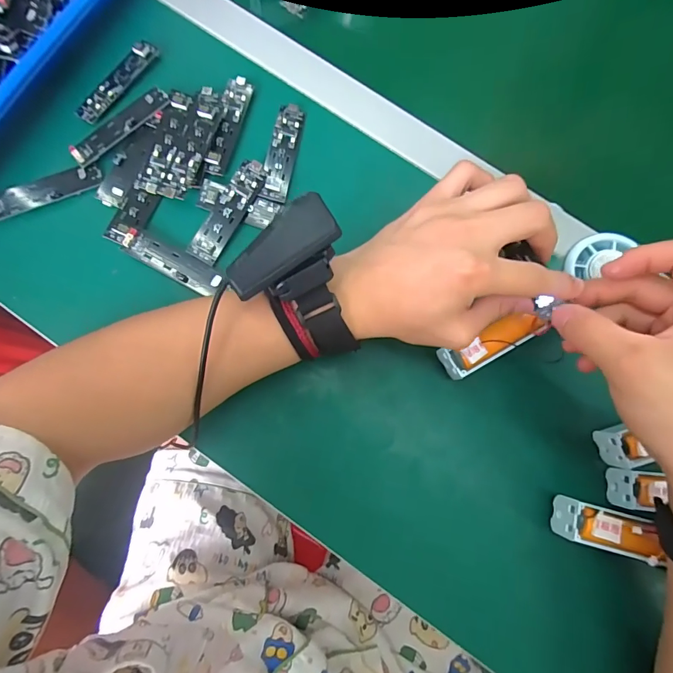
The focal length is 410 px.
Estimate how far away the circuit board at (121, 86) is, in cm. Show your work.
Endpoints: (151, 44), (83, 120)
Actual span ≈ 9.0 cm
Span in the image = sqrt((151 - 83)^2 + (120 - 44)^2) = 102 px
Depth = focal length * actual span / span in the image = 410 * 9.0 / 102 = 36.2 cm
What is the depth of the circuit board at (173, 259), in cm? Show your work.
Endpoints: (132, 239), (218, 286)
Actual span ≈ 7.9 cm
Span in the image = sqrt((218 - 132)^2 + (286 - 239)^2) = 98 px
Depth = focal length * actual span / span in the image = 410 * 7.9 / 98 = 33.1 cm
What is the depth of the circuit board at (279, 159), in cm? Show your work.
Endpoints: (293, 104), (269, 200)
Actual span ≈ 8.5 cm
Span in the image = sqrt((293 - 269)^2 + (200 - 104)^2) = 99 px
Depth = focal length * actual span / span in the image = 410 * 8.5 / 99 = 35.2 cm
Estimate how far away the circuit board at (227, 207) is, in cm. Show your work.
Endpoints: (259, 162), (199, 259)
Actual span ≈ 9.3 cm
Span in the image = sqrt((259 - 199)^2 + (259 - 162)^2) = 114 px
Depth = focal length * actual span / span in the image = 410 * 9.3 / 114 = 33.4 cm
